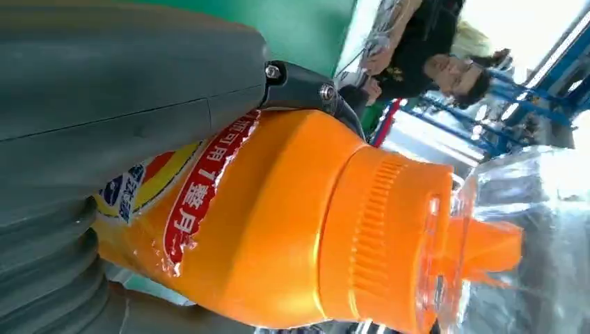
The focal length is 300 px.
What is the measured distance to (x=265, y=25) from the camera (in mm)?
496

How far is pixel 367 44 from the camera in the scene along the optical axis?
1020mm

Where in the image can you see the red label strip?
(204, 188)

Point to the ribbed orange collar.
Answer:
(385, 243)
